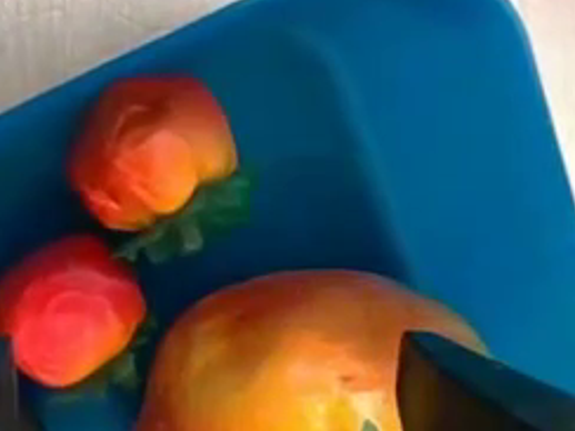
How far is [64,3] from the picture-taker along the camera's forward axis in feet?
0.501

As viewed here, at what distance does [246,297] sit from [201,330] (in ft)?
0.033

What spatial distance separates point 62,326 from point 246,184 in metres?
0.050

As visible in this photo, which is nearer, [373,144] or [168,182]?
[168,182]

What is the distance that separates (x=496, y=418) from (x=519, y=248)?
0.047 meters

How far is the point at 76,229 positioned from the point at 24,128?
2.4cm

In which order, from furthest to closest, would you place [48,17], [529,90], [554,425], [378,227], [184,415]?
[378,227] → [48,17] → [184,415] → [529,90] → [554,425]

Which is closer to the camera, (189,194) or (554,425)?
(554,425)

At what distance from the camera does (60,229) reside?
15.6 cm

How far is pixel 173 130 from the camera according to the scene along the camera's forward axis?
0.129 m

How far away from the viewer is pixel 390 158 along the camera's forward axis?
17.2 centimetres

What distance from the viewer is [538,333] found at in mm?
135

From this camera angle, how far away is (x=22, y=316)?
0.446ft

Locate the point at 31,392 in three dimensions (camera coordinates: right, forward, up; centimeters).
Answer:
(-5.6, 16.0, -3.9)

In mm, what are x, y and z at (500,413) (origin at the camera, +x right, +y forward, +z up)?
(22, 86, -21)

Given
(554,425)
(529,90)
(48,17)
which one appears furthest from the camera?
(48,17)

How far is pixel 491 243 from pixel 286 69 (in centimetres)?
5.5

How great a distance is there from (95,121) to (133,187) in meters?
0.014

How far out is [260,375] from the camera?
123 mm

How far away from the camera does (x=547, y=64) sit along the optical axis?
0.583ft

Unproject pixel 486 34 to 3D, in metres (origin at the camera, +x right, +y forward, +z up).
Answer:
(0.025, 0.108, 0.024)

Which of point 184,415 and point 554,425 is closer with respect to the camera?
point 554,425

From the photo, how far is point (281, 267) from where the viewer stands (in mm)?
171
